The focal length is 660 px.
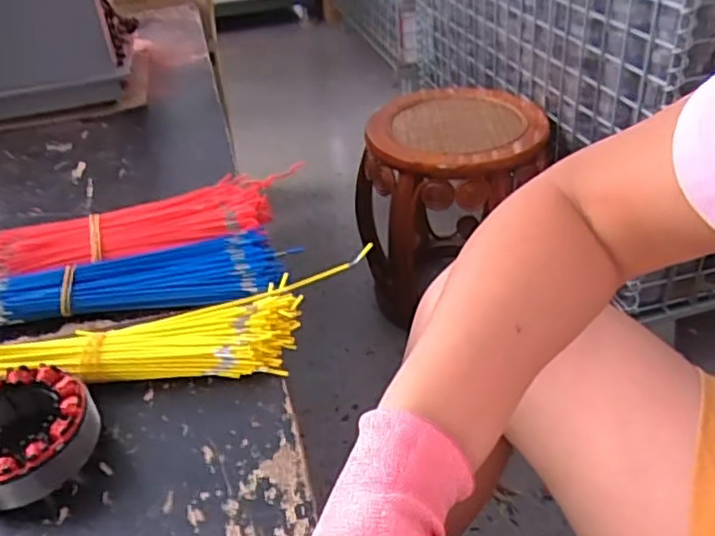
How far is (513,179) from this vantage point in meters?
1.041

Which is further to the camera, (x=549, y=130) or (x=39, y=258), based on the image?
(x=549, y=130)

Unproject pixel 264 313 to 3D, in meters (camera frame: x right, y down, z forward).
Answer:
(-0.066, 0.032, 0.463)

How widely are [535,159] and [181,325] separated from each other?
75.9 centimetres

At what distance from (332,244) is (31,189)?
32.99 inches

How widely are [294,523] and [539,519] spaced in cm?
70.7

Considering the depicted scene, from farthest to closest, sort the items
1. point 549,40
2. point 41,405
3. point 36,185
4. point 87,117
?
point 549,40
point 87,117
point 36,185
point 41,405

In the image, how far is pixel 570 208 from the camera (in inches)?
13.52

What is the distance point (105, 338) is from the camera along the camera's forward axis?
449 mm

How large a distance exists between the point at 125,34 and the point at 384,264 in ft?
2.036

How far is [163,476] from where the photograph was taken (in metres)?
0.388

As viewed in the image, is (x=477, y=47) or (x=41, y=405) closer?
(x=41, y=405)

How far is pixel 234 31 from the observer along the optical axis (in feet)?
8.466

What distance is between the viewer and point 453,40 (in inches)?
57.68

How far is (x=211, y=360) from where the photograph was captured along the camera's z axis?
1.441 ft

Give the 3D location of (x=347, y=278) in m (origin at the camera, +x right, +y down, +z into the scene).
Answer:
(-0.022, 0.023, 1.378)

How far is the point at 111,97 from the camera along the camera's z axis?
845mm

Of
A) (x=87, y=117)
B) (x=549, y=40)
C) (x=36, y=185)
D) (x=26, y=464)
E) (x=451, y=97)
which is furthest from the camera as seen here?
(x=451, y=97)

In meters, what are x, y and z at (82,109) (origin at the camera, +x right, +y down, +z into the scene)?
(-0.353, -0.204, 0.838)

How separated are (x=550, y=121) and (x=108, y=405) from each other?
955mm

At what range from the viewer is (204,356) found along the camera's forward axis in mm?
440

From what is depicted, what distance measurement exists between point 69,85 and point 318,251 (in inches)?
26.98

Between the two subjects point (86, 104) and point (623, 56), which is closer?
point (86, 104)
